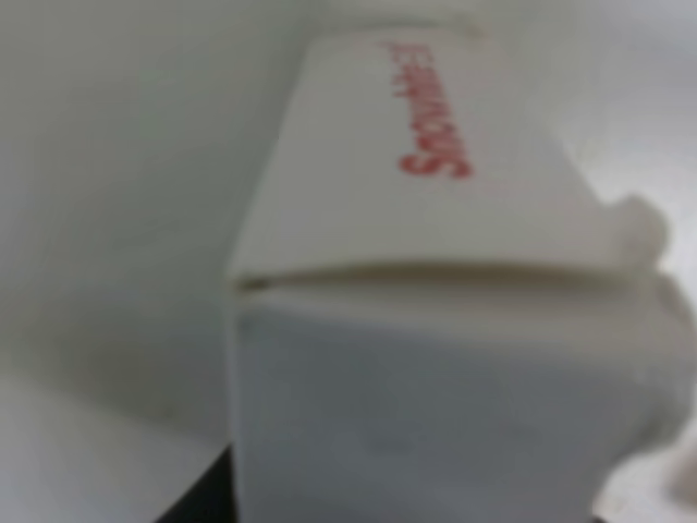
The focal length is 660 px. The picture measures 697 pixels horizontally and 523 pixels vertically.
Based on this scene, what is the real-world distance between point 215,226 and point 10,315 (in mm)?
49

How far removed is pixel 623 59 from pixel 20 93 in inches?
3.79

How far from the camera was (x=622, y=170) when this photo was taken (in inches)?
4.28

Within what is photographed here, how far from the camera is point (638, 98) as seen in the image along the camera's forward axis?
10.3 centimetres

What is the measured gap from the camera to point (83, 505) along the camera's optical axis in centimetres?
7.9

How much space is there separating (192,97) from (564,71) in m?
0.058

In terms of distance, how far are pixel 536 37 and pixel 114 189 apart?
0.244 ft

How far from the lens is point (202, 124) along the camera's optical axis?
0.356 ft

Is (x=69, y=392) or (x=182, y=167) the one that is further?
(x=69, y=392)

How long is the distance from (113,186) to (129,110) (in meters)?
0.015

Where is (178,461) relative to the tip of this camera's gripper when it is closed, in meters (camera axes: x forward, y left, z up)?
(0.027, 0.041, -0.014)

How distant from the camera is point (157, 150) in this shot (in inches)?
4.46

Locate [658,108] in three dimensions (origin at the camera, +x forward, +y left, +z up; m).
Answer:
(0.104, -0.048, 0.024)

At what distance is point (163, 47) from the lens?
0.102m

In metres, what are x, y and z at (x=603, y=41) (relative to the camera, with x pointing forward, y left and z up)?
(0.100, -0.038, 0.033)

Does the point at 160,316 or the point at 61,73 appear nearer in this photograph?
the point at 61,73

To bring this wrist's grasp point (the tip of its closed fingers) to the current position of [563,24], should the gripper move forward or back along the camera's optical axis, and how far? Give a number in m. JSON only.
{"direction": "back", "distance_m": 0.021}

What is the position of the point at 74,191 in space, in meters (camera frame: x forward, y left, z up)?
(0.119, 0.049, 0.013)

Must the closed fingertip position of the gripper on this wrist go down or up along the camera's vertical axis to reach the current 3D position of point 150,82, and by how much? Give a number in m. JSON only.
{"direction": "up", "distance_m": 0.059}

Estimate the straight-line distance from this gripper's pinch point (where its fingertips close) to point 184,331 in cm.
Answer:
4.0

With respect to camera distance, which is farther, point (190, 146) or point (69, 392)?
point (69, 392)

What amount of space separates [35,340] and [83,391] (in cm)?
1.5

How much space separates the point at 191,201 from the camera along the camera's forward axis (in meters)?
0.117

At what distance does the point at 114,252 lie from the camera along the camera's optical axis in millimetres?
124

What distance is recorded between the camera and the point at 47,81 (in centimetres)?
11.0
